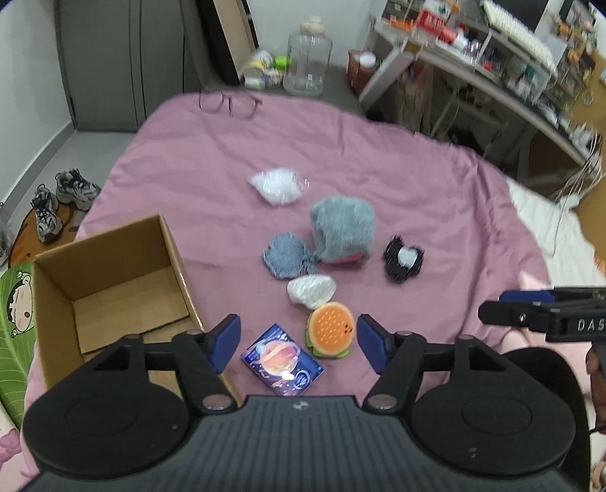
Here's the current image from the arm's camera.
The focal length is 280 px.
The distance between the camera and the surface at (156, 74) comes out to 937 millimeters.
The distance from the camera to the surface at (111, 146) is 1088 millimeters.
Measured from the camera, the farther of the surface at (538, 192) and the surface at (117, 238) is the surface at (538, 192).
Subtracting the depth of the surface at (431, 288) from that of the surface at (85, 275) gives -123 millimeters.
